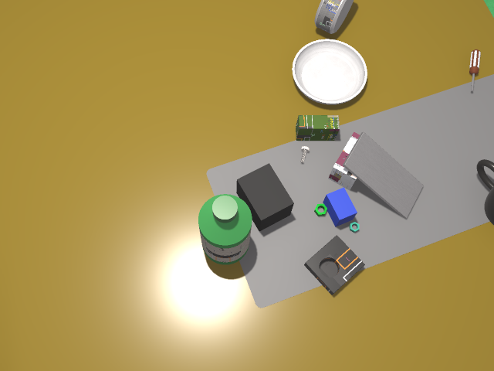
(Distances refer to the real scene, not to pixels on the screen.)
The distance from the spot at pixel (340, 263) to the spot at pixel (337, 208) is 7.6cm.
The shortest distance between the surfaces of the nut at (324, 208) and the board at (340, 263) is 3.6cm.
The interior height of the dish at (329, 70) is 1.9cm.
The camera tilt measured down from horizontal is 68°.
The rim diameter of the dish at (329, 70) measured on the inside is 11.2cm.
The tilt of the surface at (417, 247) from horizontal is 2°.
